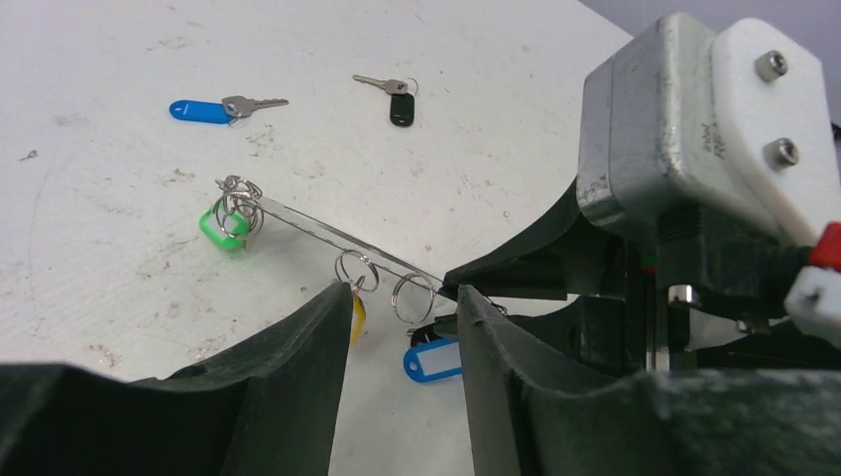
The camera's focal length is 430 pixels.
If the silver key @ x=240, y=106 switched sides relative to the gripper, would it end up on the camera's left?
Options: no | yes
no
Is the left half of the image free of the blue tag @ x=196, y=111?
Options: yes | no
no
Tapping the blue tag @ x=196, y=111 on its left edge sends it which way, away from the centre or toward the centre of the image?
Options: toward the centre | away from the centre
toward the centre
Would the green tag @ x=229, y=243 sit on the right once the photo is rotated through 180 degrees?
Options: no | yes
yes
